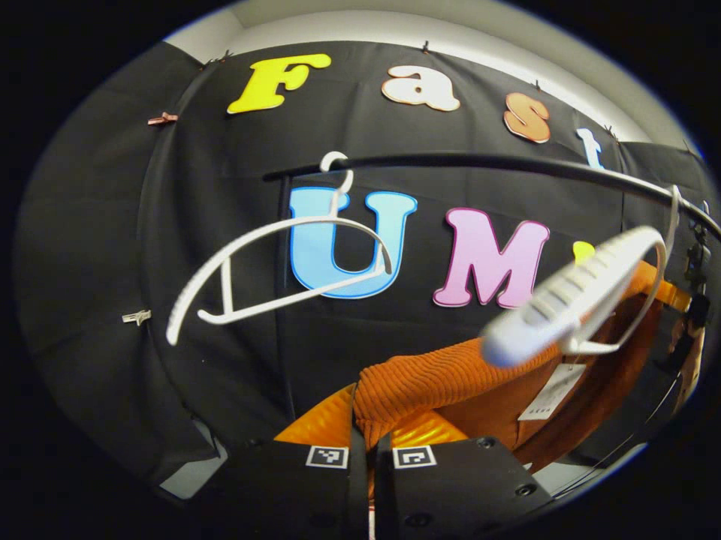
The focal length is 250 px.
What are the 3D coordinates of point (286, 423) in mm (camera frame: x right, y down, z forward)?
(-302, 690, 738)

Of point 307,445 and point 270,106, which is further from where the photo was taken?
point 270,106

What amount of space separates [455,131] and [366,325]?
27.21 inches

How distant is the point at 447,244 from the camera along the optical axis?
61.2 centimetres

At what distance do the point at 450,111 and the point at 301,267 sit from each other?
68.7 cm

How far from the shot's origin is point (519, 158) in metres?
0.153

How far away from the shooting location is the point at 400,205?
591mm

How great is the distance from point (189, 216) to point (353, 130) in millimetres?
546

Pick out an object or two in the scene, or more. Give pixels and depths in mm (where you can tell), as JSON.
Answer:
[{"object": "orange garment", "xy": [444, 379]}, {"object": "rail", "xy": [490, 161], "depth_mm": 172}, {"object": "paper tag", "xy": [550, 390]}]

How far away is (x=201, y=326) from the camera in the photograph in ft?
2.082

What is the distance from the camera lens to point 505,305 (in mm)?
643

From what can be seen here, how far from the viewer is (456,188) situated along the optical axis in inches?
22.97

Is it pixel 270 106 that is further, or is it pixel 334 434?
pixel 270 106

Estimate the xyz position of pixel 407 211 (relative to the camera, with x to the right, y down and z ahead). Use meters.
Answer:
(0.120, -0.171, 0.594)

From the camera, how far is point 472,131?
550mm

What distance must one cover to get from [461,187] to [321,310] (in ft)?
1.766

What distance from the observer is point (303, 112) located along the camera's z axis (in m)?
0.534

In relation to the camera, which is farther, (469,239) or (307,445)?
(469,239)
